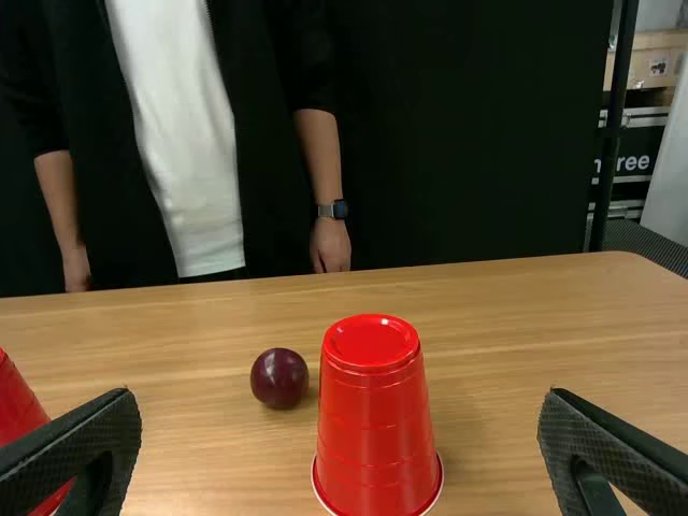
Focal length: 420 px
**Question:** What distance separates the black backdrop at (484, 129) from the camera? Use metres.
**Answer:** 0.767

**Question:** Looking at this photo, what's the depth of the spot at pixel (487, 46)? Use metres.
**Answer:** 0.721

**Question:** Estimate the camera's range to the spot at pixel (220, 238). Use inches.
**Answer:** 26.9

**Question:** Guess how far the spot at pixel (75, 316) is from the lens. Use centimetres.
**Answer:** 57.6

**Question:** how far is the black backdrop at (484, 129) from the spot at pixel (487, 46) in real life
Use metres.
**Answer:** 0.139

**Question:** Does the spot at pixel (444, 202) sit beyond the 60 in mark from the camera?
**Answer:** no

